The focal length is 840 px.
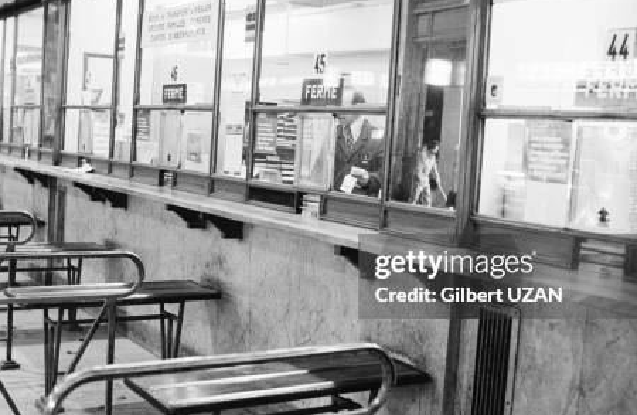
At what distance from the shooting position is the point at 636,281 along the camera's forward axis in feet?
10.7

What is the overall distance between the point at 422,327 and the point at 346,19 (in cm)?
523

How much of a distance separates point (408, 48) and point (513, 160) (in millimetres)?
797

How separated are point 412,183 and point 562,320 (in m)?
1.08

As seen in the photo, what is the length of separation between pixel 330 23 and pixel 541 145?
18.1 ft

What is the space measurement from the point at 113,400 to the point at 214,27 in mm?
2541

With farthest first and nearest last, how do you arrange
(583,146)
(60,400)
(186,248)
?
(186,248), (583,146), (60,400)

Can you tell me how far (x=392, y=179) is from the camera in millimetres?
4241

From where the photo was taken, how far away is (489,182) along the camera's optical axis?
3.82m

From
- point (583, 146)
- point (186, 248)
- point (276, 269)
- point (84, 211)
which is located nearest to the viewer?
point (583, 146)

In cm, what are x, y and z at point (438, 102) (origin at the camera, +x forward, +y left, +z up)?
(404, -57, 50)

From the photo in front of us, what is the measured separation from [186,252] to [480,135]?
2821 mm

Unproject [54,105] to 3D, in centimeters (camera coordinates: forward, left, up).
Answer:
(857, 272, 105)

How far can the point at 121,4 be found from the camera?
282 inches

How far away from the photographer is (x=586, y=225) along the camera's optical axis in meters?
3.44

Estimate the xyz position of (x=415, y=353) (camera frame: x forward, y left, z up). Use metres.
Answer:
(4.00, -0.45, -0.68)

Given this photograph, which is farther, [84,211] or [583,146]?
[84,211]

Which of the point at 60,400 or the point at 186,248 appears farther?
the point at 186,248

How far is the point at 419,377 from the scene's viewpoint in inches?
151

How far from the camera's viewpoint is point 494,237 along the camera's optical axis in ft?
12.3

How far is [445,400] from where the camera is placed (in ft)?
12.5

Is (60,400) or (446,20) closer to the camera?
(60,400)

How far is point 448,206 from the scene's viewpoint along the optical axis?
3.95 metres
